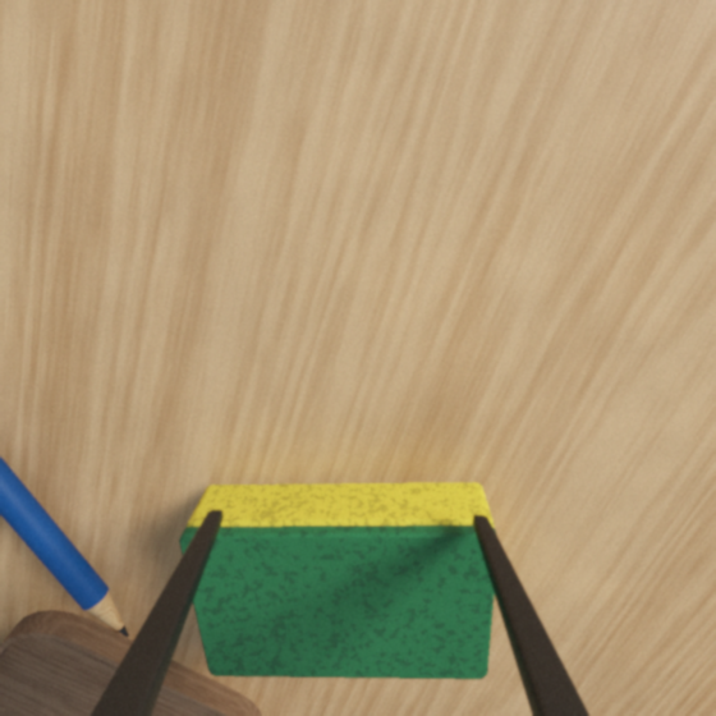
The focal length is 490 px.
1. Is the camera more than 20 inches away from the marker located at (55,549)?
No.
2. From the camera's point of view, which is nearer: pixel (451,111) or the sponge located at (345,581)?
pixel (451,111)
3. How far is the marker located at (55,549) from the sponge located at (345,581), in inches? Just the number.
5.0
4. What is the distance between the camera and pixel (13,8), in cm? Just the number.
14.3
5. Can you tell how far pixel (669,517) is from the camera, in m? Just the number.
0.201
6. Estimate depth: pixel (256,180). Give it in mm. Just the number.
158
